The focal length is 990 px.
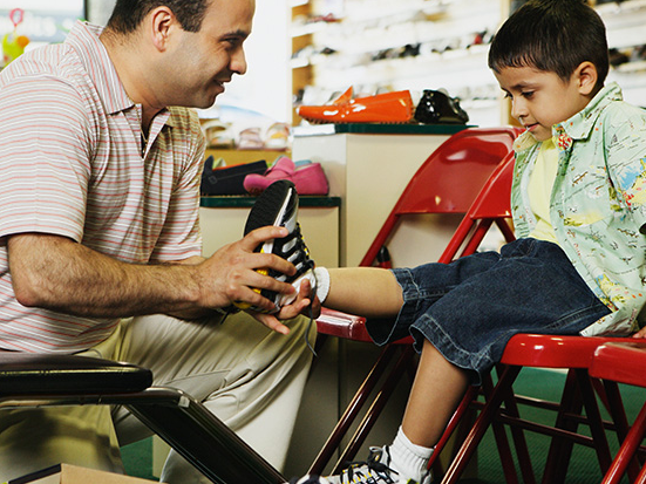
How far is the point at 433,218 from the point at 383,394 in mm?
683

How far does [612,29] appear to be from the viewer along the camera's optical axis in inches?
213

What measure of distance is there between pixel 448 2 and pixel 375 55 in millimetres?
899

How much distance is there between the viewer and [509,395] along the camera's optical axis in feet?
7.54

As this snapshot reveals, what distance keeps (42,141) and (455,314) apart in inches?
30.2

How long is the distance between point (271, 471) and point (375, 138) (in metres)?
1.16

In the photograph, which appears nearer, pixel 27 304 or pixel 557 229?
pixel 27 304

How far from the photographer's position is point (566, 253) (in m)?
1.91

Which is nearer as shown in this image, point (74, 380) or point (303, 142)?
point (74, 380)

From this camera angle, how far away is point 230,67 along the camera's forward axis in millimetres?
1892

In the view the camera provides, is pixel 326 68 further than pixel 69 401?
Yes

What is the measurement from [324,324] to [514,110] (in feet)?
2.02

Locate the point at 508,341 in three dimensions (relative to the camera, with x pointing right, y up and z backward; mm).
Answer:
(313, -169, -1672)

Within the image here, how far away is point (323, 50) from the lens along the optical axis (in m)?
7.77

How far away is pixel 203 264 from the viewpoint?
1739 mm

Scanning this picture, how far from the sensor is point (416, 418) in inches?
68.2

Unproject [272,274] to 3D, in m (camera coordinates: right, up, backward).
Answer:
(-0.09, -0.06, -1.78)

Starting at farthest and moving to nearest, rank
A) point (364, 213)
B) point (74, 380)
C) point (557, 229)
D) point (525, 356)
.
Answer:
point (364, 213) > point (557, 229) > point (525, 356) > point (74, 380)

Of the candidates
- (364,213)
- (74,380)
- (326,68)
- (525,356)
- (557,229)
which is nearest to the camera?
(74,380)

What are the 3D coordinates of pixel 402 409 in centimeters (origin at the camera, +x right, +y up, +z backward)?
(21, -43, -255)

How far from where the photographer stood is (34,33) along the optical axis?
8021 mm

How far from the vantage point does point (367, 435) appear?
2.30m

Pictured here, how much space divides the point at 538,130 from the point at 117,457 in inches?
42.0
